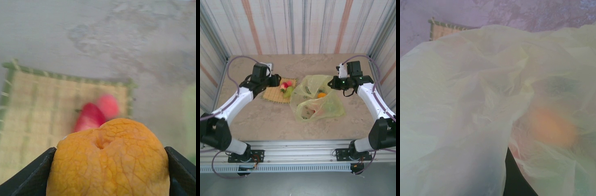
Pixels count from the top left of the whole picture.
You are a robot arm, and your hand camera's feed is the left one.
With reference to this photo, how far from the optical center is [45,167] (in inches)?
3.08

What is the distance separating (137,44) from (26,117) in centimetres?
27.8

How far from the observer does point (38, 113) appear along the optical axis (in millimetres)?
273

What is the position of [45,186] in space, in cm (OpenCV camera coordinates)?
(-2.5, 4.2, 8.3)

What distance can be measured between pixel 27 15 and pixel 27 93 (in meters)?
0.172

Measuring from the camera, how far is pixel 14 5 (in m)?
0.345

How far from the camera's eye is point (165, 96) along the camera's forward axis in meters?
0.352

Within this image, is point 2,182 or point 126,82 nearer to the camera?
point 2,182

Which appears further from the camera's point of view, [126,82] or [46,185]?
[126,82]

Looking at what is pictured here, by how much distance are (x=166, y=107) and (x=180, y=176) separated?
292 mm

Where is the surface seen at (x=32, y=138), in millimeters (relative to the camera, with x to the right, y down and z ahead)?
(-96, 59, 259)

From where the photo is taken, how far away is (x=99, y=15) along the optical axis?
1.282 ft

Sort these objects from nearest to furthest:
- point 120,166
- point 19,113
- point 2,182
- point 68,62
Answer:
point 120,166 < point 2,182 < point 19,113 < point 68,62

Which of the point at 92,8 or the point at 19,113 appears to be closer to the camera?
the point at 19,113

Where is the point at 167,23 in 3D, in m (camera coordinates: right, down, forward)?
(0.185, -0.198, 0.440)

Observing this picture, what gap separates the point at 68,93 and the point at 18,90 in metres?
0.077

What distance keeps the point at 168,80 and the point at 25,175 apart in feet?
1.177

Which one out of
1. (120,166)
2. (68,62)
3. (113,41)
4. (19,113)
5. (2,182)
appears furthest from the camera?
(113,41)

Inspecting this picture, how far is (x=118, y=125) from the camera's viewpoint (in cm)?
9.8

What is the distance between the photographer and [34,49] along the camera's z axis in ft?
1.053

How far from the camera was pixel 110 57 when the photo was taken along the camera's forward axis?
0.355 meters

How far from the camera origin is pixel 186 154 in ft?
1.032

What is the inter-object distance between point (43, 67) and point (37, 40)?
5.9 cm
